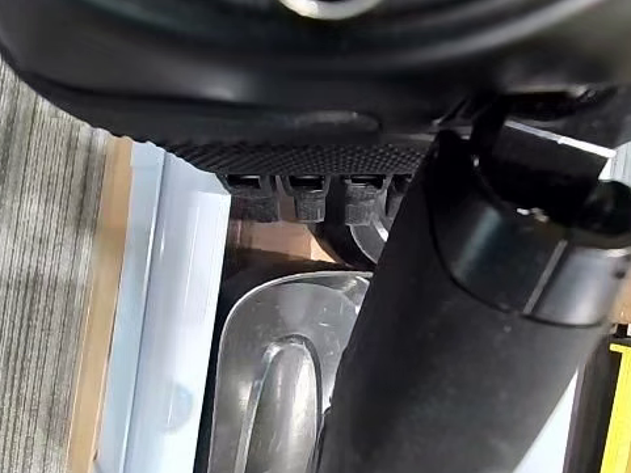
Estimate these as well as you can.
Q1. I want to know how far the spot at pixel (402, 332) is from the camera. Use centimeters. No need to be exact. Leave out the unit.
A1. 7

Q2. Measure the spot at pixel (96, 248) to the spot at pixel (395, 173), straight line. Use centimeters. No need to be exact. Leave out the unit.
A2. 58

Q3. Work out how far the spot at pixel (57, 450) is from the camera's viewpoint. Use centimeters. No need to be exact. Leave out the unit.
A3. 57

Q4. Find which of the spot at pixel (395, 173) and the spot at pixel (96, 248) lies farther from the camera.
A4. spot at pixel (96, 248)

